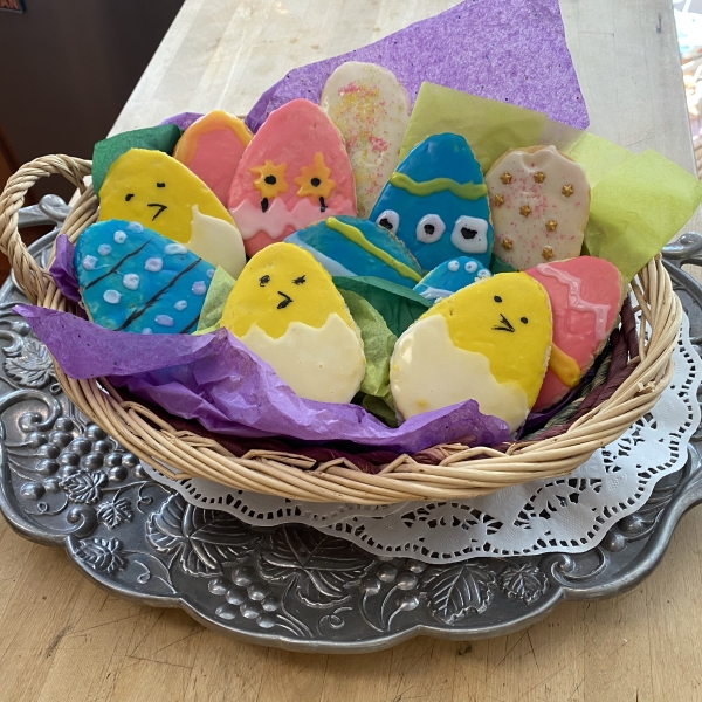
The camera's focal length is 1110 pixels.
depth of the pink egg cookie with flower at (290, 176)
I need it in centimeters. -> 59.0 cm
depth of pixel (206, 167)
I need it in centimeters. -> 60.2 cm
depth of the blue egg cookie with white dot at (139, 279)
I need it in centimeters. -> 54.2 cm
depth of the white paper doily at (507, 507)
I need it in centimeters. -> 52.2 cm
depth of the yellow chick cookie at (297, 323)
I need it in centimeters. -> 51.6 cm
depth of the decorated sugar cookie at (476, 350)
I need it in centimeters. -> 51.4 cm
